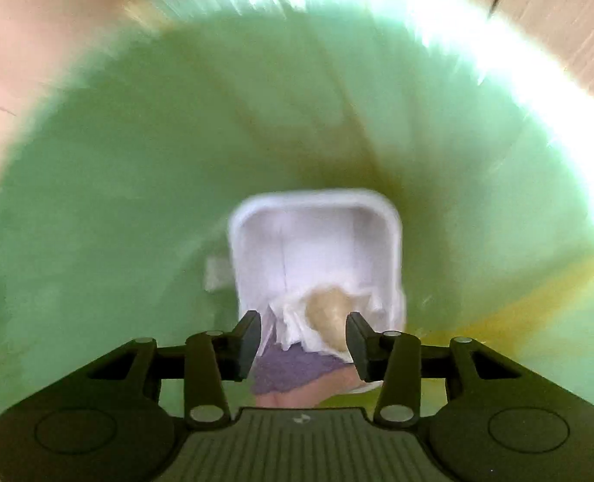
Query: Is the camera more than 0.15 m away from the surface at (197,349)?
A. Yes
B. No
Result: B
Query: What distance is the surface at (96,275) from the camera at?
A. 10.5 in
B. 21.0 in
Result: A
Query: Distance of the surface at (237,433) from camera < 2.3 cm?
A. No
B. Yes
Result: A
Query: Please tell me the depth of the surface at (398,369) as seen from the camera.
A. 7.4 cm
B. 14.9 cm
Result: A
